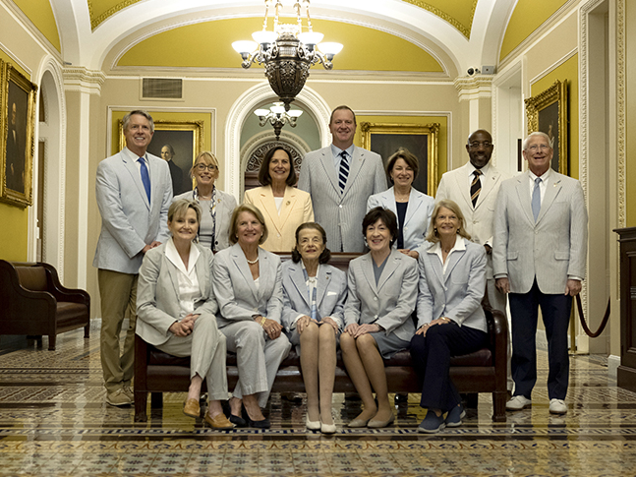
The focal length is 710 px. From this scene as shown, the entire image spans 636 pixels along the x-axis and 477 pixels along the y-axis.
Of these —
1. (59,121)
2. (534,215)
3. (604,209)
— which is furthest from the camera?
(59,121)

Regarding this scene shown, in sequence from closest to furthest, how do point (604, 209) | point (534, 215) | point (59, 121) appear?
point (534, 215) → point (604, 209) → point (59, 121)

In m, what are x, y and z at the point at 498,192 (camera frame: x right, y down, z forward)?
(1.10, -0.28, 4.38)

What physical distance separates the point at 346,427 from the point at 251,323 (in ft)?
2.47

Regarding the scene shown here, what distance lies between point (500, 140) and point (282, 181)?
6.26m

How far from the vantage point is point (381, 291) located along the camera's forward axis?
394 cm

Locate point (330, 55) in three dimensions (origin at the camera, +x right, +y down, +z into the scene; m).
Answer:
(0.14, -2.06, 8.05)

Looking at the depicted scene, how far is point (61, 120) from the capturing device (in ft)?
32.1

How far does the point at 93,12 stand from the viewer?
974cm

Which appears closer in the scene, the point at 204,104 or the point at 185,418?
the point at 185,418

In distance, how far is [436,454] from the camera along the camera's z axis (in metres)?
3.23

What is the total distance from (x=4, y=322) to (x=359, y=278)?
4.98 meters

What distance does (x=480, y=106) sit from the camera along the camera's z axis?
1034 cm

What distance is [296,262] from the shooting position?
4.02 meters

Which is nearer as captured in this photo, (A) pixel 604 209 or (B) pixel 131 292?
(B) pixel 131 292

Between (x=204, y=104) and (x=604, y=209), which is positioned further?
(x=204, y=104)

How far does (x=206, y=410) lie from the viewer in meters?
3.97

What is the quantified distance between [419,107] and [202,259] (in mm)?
7267

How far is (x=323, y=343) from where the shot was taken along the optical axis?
371cm

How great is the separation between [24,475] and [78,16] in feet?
26.4

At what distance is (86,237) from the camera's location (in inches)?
397

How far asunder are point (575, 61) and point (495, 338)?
4.76 metres

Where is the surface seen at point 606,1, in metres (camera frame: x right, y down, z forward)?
(2.82, -2.32, 7.03)
